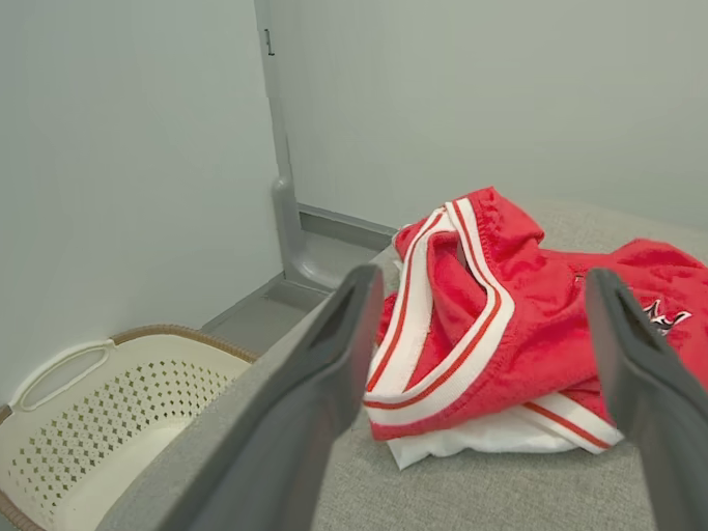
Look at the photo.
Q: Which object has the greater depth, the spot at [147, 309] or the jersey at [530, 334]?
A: the spot at [147, 309]
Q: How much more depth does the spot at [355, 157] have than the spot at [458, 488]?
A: ~76.9 centimeters
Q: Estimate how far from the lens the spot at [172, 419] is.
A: ~75.6 centimeters
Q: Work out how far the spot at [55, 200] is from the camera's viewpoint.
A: ~59.2 centimeters
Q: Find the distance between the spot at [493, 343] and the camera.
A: ~24.2 centimeters
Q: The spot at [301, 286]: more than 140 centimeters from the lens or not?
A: no
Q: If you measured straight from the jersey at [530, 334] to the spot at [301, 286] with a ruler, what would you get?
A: ~70.0 centimeters
